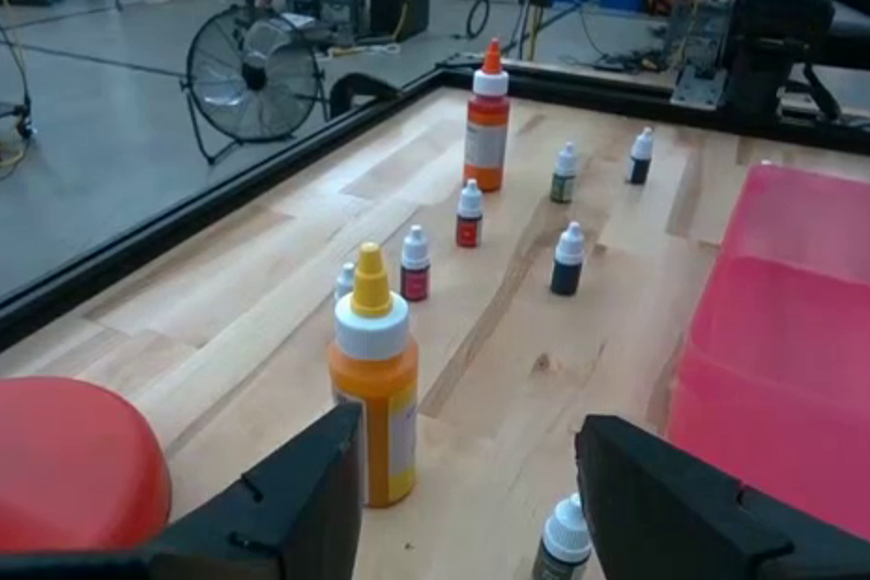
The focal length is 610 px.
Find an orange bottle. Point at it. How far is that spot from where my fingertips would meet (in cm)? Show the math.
Where the fingertips would meet: pixel (478, 433), depth ≈ 11.0 cm
Orange bottle: pixel (378, 378), depth ≈ 22.7 cm
Ahead = object depth - fingertip depth = 22.7 - 11.0 = 11.7 cm
Right of the fingertips ≈ -2.6 cm
Down from the fingertips ≈ 0.0 cm
Total distance = √(ahead² + right² + down²) = √(11.7² + (-2.6)² + 0.0²) = 12.0 cm
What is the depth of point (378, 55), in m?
2.300
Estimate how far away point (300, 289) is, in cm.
40.8
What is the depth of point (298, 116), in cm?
167.7
